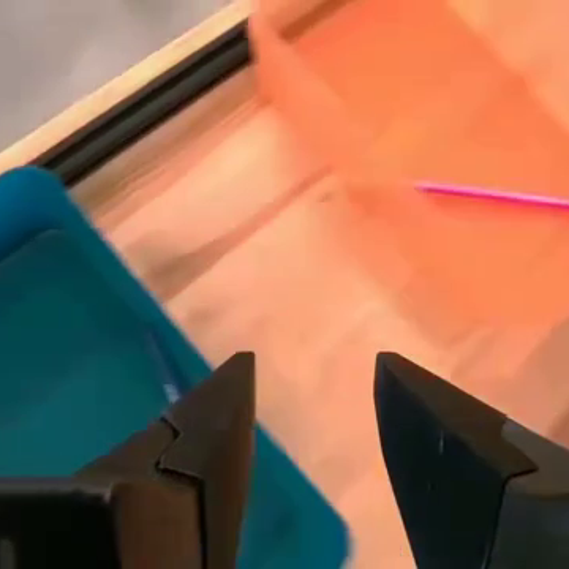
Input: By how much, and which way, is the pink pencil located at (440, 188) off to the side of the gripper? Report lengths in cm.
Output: right 10.3 cm
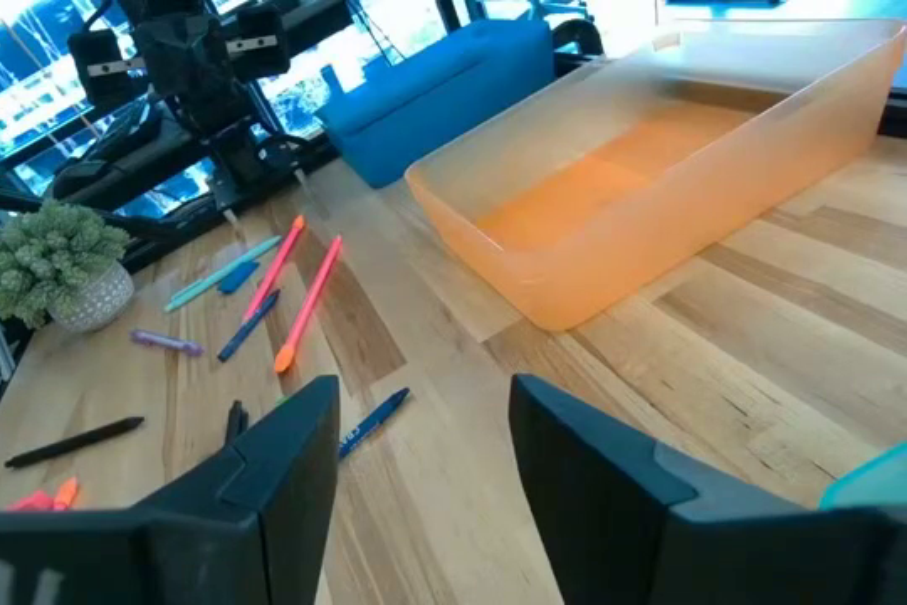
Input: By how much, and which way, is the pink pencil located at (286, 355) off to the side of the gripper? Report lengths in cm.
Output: left 8.3 cm
